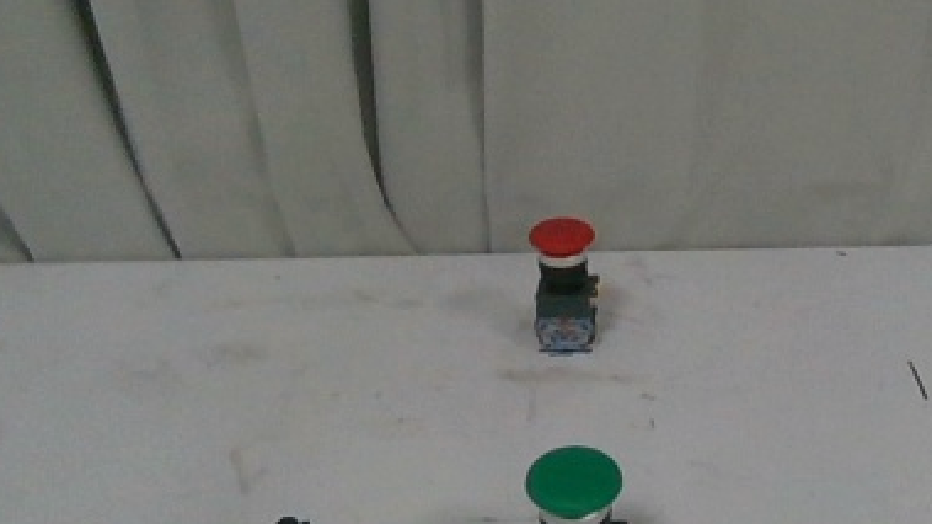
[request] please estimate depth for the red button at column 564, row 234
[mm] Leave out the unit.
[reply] 573
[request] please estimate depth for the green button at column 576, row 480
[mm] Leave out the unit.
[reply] 385
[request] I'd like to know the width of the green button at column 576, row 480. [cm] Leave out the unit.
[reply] 3.7
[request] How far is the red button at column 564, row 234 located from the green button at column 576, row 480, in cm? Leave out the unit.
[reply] 21.8
